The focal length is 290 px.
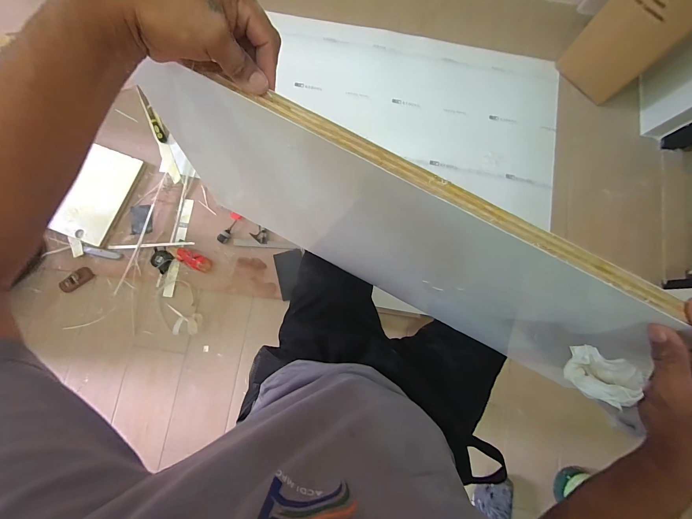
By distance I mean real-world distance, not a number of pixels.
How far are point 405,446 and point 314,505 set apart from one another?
154 mm

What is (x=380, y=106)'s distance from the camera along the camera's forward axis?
1323 mm

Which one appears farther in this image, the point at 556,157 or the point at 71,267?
the point at 556,157

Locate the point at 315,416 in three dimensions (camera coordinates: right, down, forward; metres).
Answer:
(-0.031, 0.161, 0.302)

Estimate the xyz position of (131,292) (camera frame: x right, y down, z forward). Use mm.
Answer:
(-816, 126, 1111)

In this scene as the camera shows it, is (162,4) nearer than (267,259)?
Yes

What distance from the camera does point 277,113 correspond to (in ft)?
0.90

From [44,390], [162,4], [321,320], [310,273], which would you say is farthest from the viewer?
[310,273]

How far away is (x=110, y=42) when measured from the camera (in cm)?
21.5

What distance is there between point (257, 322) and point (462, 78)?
1.37 metres

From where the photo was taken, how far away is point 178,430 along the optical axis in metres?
1.03

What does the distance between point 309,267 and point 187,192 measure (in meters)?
0.85

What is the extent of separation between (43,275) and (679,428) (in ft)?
5.44

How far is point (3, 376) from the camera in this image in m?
0.17

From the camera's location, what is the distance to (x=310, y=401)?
320mm

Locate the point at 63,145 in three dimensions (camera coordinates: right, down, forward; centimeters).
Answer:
(-21.6, -8.7, 22.3)

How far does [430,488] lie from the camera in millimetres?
278

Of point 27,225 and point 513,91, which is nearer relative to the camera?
point 27,225

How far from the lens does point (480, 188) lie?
4.191ft

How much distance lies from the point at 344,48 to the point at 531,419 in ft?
5.61

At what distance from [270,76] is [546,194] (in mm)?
1363

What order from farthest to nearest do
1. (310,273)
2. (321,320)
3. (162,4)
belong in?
(310,273), (321,320), (162,4)

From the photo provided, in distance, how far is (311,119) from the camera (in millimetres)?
274
